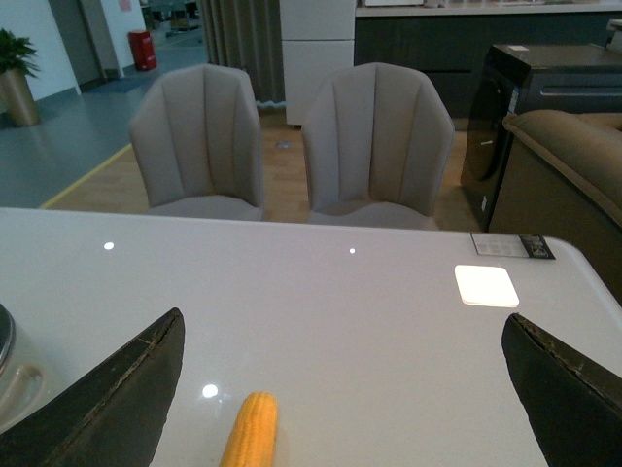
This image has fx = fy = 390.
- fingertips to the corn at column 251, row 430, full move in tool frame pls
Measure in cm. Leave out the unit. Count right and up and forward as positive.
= -6.7, -27.9, +15.4
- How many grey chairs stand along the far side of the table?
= Two
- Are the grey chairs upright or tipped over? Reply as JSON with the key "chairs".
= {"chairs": "upright"}
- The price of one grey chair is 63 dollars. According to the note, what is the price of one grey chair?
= 63 dollars
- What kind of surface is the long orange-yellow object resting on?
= A white tabletop
